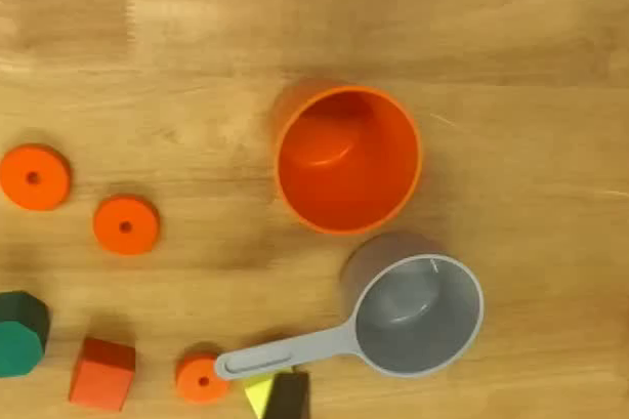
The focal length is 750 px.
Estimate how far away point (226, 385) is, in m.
0.508
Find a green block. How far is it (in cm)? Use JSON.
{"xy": [7, 339], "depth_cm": 42.2}
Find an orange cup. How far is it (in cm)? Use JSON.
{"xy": [348, 155], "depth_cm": 46.1}
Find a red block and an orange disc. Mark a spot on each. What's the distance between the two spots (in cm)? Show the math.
Red block: at (107, 360), depth ≈ 46.1 cm
Orange disc: at (34, 167), depth ≈ 41.2 cm
Difference across the image ≈ 11.1 cm
Depth difference = 46.1 − 41.2 = 4.9 cm
Distance = √(difference across the image² + depth difference²) = √(11.1² + 4.9²) = 12.1 cm
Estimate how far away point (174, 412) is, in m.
0.518
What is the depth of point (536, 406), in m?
0.606
